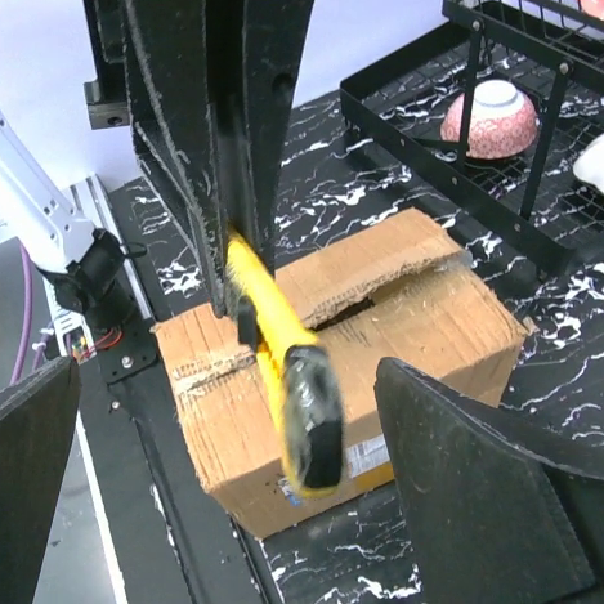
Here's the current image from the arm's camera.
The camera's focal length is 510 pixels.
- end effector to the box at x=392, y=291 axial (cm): 17.3
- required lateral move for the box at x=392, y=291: right
